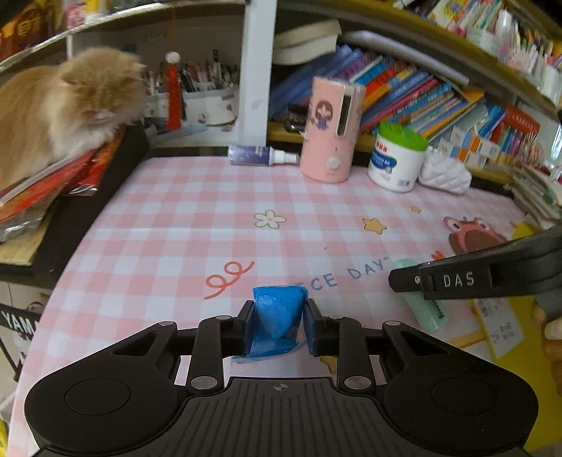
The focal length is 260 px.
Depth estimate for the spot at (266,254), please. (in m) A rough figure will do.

0.29 meters.

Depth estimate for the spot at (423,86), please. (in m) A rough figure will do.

0.45 meters.

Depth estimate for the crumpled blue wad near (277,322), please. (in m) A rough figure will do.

0.13 meters.

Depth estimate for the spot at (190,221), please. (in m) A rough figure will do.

0.32 meters.

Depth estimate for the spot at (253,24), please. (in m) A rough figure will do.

0.30 meters.

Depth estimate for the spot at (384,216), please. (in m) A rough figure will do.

0.37 meters.

